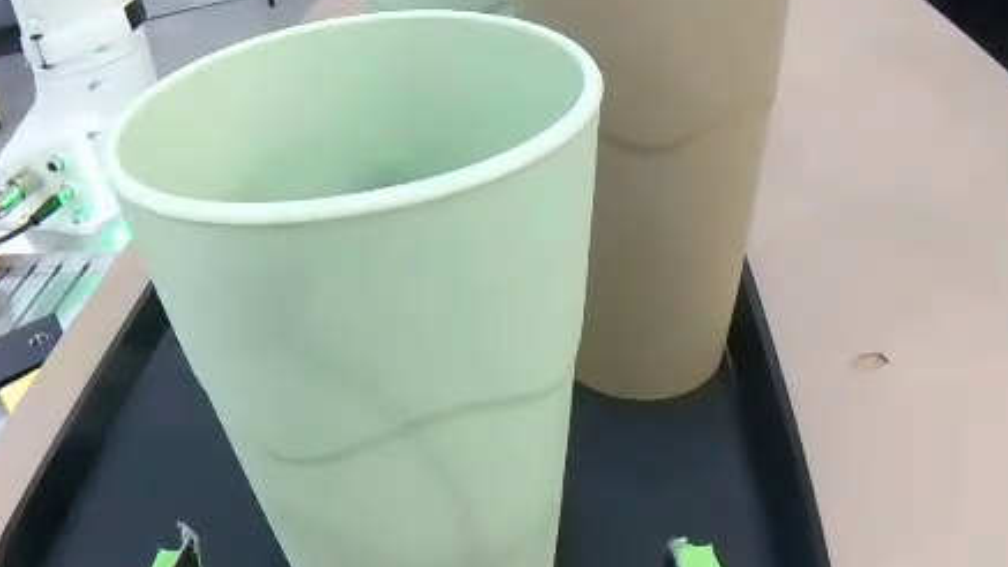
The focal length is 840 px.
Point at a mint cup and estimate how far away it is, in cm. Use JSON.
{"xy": [356, 335], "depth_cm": 11.9}
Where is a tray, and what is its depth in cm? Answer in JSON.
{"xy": [704, 464], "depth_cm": 26.5}
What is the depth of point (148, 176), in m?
0.144
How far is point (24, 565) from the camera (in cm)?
25.3
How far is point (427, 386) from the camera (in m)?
0.129
